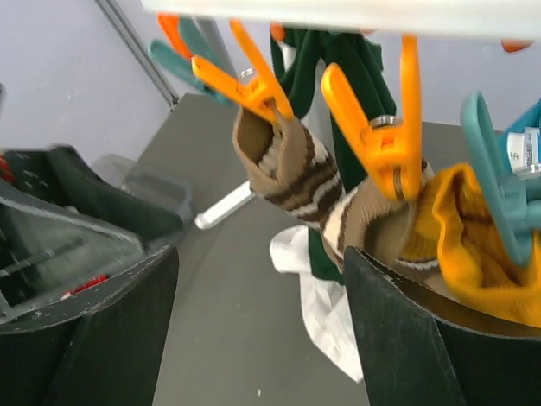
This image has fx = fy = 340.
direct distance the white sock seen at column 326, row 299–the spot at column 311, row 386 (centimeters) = 13.0
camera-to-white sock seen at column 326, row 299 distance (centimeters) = 53.9
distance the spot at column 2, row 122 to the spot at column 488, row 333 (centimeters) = 84.7
